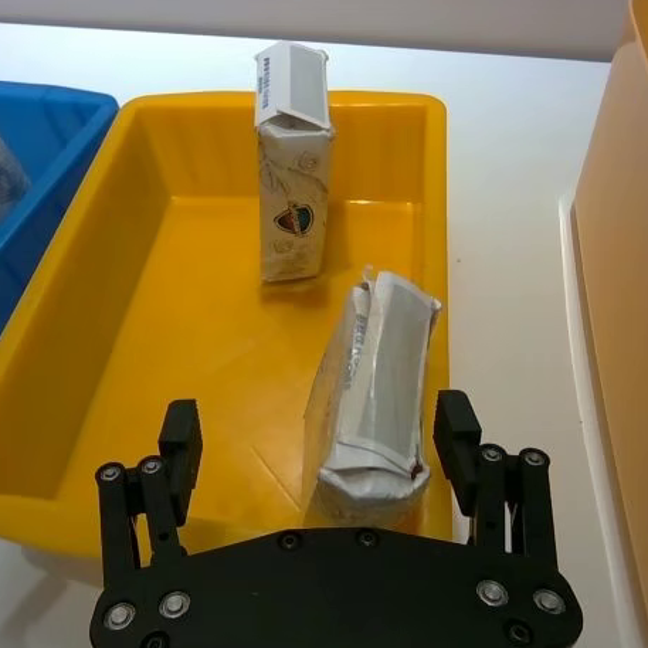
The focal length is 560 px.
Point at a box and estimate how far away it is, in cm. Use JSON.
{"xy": [291, 90], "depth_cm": 23.6}
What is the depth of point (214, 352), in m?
0.291
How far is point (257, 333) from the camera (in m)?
0.294
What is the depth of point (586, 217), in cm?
29.2
